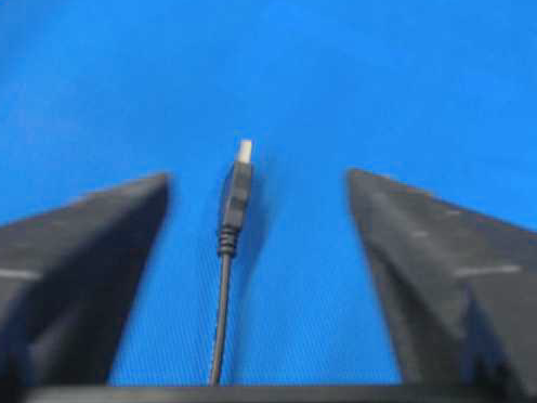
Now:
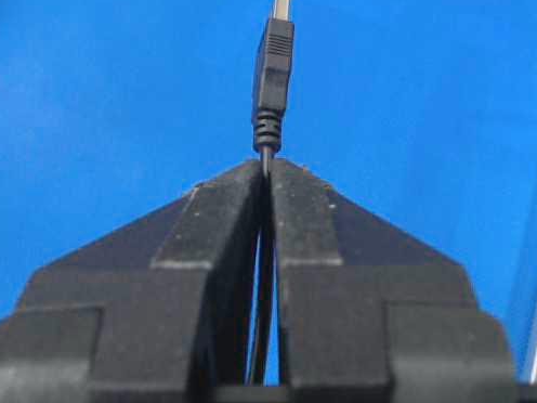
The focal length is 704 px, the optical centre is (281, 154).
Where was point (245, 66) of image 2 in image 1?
[262, 94]
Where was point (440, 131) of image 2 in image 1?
[447, 168]
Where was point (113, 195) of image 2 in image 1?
hidden
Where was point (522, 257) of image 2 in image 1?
hidden
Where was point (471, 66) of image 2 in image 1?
[478, 114]
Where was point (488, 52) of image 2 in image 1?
[494, 103]
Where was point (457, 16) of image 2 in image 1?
[465, 69]
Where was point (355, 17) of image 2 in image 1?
[369, 61]
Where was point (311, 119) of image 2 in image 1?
[323, 146]
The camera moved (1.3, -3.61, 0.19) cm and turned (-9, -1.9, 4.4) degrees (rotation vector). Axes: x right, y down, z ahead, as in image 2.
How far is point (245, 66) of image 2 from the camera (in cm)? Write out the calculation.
In image 1: (262, 94)
Lens distortion: small
Corrected for the turn = (262, 94) rotated by (9, 1.9, -4.4) degrees = (276, -19)
Shift in y = -19 - 66 = -85 px
Pixels from centre = -19 - 154 = -173 px
Depth = (focal length * move down - pixels from centre * move ahead) / shift = (704 * (-3.61) - (-173) * 0.19) / (-85) = (-2541.44 - (-32.87)) / (-85) = -2508.57 / (-85) = 29.5 cm
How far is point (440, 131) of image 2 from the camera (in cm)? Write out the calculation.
In image 1: (447, 168)
Lens distortion: small
Corrected for the turn = (447, 168) rotated by (9, 1.9, -4.4) degrees = (470, 43)
Shift in y = 43 - 131 = -88 px
Pixels from centre = 43 - 154 = -111 px
Depth = (focal length * move down - pixels from centre * move ahead) / shift = (704 * (-3.61) - (-111) * 0.19) / (-88) = (-2541.44 - (-21.09)) / (-88) = -2520.35 / (-88) = 28.6 cm
